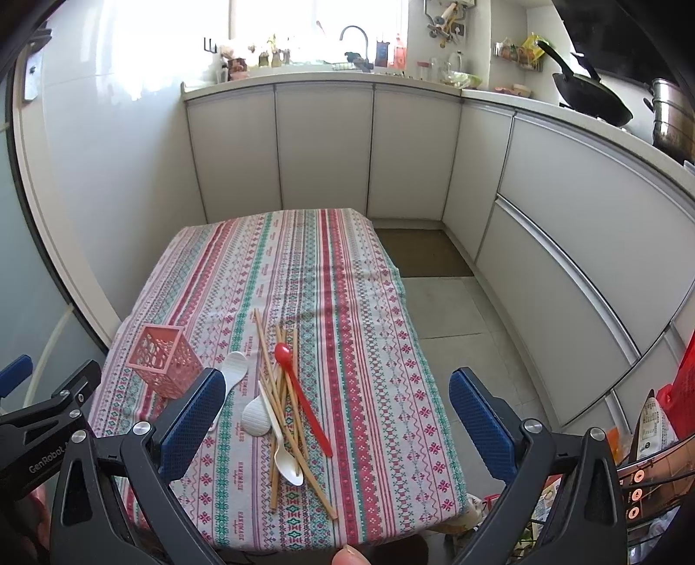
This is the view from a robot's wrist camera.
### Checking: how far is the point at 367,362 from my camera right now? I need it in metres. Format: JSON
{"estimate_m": 0.409}

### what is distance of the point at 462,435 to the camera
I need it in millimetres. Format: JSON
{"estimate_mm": 587}

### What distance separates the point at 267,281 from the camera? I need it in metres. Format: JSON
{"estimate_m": 0.552}

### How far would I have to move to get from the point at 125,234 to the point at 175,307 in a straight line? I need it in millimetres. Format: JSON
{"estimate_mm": 369}

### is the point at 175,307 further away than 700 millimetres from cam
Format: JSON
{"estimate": false}

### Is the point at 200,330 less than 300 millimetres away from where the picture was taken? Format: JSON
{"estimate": false}

